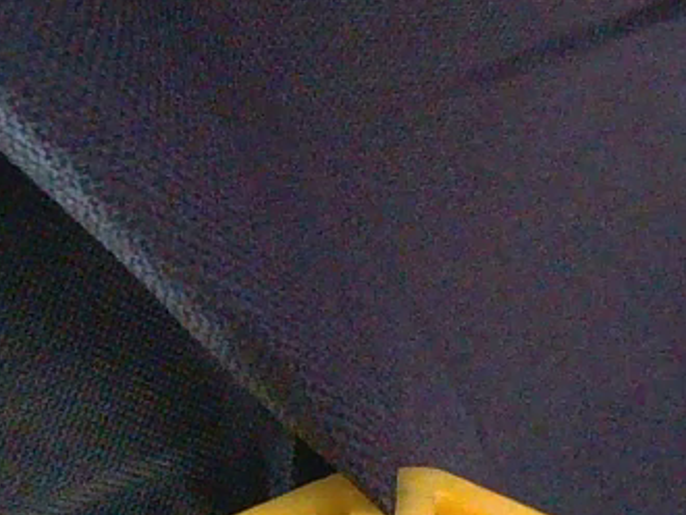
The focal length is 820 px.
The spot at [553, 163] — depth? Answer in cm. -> 16.2 cm
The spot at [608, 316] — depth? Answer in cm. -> 17.6 cm
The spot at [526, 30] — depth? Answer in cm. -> 15.3 cm
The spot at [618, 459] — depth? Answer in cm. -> 18.0 cm
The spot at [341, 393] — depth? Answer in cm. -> 8.9 cm
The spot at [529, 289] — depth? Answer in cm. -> 15.9 cm
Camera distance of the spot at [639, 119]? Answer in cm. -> 17.9 cm
